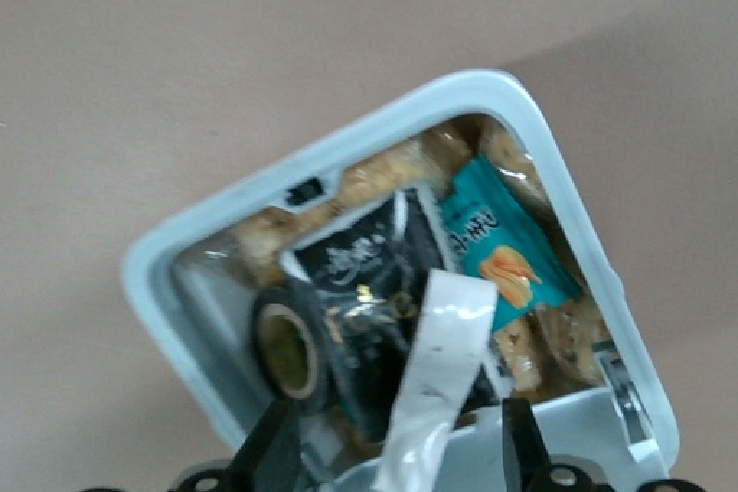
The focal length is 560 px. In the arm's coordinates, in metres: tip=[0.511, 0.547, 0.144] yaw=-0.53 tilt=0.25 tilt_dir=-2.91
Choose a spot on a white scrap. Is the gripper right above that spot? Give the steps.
White scrap: at (436, 383)
Spot straight below the gripper: (417, 375)
Gap right in the image ~ 0.006 m
Gap up in the image ~ -0.003 m
Image right, in the arm's axes = (cos(yaw), sin(yaw)) = (cos(-0.53), sin(-0.53)) = (0.863, -0.506)
Image up, in the arm's axes = (-sin(yaw), cos(yaw)) = (0.506, 0.863)
Move = gap right * image right + gap up * image up = 0.006 * (0.863, -0.506) + (-0.003) * (0.506, 0.863) = (0.004, -0.006) m
New position = tip + move = (0.511, 0.547) + (0.004, -0.006) = (0.515, 0.541) m
Distance to move = sqrt(0.004**2 + (-0.006)**2) = 0.007 m
Lined up (within 0.02 m)? 0.007 < 0.02, so yes
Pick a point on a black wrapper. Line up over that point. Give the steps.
Black wrapper: at (363, 290)
Spot straight below the gripper: (417, 375)
Gap right in the image ~ -0.020 m
Gap up in the image ~ 0.026 m
Image right, in the arm's axes = (cos(yaw), sin(yaw)) = (cos(-0.53), sin(-0.53)) = (0.863, -0.506)
Image up, in the arm's axes = (-sin(yaw), cos(yaw)) = (0.506, 0.863)
Move = gap right * image right + gap up * image up = -0.020 * (0.863, -0.506) + 0.026 * (0.506, 0.863) = (-0.004, 0.033) m
New position = tip + move = (0.511, 0.547) + (-0.004, 0.033) = (0.507, 0.580) m
Distance to move = sqrt((-0.004)**2 + 0.033**2) = 0.033 m
Lined up before moving (within 0.02 m)? 0.033 >= 0.02, so no
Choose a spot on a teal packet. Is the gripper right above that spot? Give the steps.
Teal packet: at (498, 250)
Spot straight below the gripper: (417, 375)
Gap right in the image ~ 0.026 m
Gap up in the image ~ 0.039 m
Image right, in the arm's axes = (cos(yaw), sin(yaw)) = (cos(-0.53), sin(-0.53)) = (0.863, -0.506)
Image up, in the arm's axes = (-sin(yaw), cos(yaw)) = (0.506, 0.863)
Move = gap right * image right + gap up * image up = 0.026 * (0.863, -0.506) + 0.039 * (0.506, 0.863) = (0.042, 0.021) m
New position = tip + move = (0.511, 0.547) + (0.042, 0.021) = (0.553, 0.568) m
Distance to move = sqrt(0.042**2 + 0.021**2) = 0.047 m
Lined up (within 0.02 m)? 0.047 >= 0.02, so no
